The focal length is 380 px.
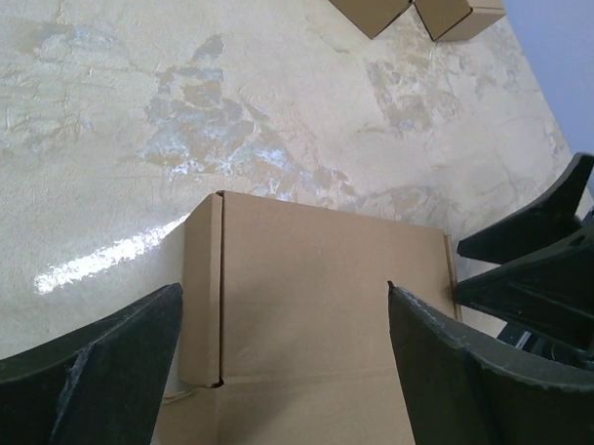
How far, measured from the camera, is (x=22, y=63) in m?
0.206

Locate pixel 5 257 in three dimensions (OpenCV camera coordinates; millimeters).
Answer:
(-137, 16, 179)

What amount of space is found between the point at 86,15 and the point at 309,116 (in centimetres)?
16.2

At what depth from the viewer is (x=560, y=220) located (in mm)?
295

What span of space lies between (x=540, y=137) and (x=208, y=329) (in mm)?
571

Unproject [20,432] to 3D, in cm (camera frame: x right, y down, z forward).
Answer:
(-4.6, 3.5, 6.3)

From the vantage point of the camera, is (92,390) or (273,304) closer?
(92,390)

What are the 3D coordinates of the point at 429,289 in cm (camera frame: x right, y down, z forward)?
(8.9, 4.5, 25.2)

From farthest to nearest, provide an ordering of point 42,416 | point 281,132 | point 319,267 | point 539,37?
point 539,37 > point 281,132 > point 319,267 > point 42,416

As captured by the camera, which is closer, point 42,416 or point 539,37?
point 42,416

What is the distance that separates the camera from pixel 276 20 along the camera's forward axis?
1.039 feet

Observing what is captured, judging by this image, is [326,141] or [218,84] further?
[326,141]

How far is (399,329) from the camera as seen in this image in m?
0.128

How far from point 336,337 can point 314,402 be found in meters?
0.034

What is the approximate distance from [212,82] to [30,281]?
0.166 m

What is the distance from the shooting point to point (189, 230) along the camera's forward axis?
21.7cm

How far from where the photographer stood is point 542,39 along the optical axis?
60.1 centimetres

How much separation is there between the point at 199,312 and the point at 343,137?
201 mm

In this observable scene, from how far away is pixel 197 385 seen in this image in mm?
170

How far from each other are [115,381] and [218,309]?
0.260ft

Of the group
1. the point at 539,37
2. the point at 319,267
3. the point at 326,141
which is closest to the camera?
the point at 319,267

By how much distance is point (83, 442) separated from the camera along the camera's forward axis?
0.081 metres

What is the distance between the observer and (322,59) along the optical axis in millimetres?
334
